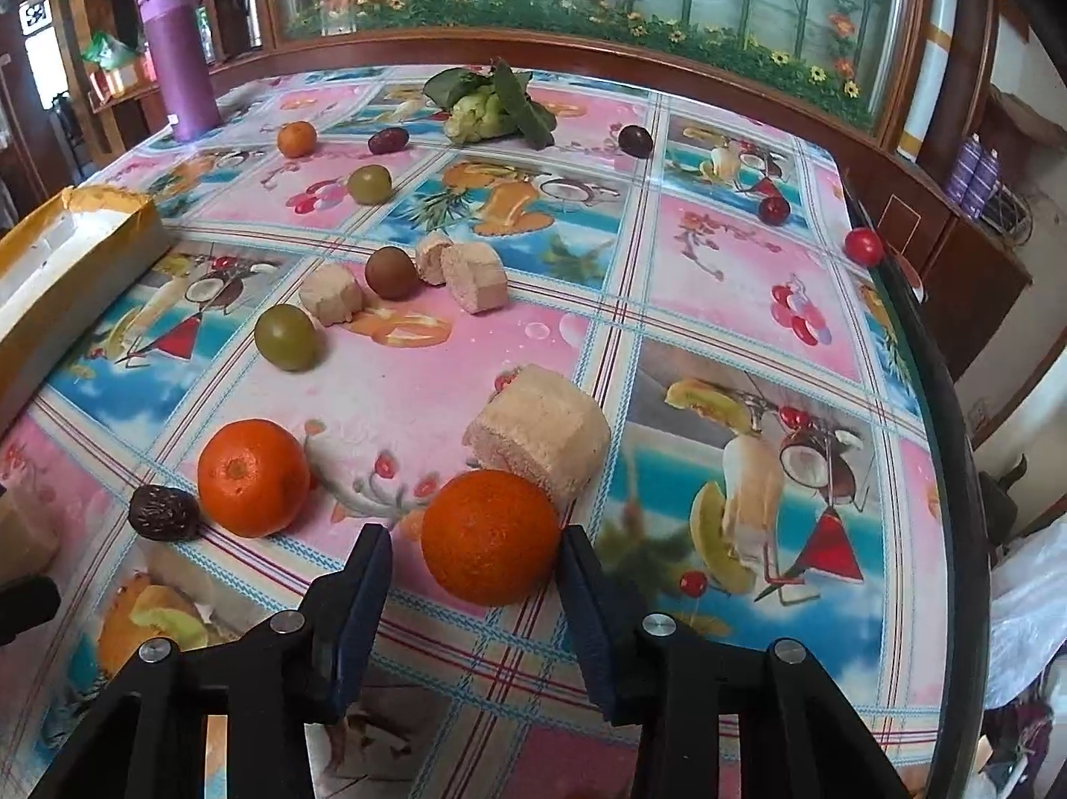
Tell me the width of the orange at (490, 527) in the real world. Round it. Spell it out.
three centimetres
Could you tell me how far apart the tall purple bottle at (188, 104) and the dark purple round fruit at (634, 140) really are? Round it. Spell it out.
forty-eight centimetres
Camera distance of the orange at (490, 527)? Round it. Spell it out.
ten centimetres
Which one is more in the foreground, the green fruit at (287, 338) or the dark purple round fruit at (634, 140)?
the green fruit
